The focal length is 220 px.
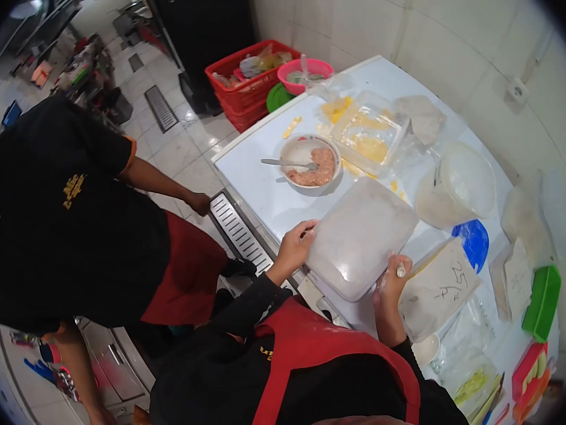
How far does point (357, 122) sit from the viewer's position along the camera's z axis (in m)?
0.588

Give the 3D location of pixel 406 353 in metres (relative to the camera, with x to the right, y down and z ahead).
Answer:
(0.244, 0.274, 0.309)

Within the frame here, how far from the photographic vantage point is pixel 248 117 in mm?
1428

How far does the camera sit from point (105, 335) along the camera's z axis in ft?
1.707

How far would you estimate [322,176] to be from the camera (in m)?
0.476

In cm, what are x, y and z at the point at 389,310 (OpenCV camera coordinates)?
(19.5, 17.7, 33.3)

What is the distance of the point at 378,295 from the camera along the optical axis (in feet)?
1.183

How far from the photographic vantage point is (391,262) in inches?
14.27

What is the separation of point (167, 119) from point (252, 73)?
1052 mm

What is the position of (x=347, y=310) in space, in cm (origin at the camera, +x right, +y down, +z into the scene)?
(14.8, 22.1, 44.7)

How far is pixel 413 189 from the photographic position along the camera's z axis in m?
0.521

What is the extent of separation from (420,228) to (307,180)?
12.83 inches

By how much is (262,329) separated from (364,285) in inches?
8.83

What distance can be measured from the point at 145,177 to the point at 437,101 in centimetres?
103.0

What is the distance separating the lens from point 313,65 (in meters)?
1.028

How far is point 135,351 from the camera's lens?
516 mm

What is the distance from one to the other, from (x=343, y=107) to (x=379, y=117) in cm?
11.9

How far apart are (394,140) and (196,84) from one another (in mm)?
1478
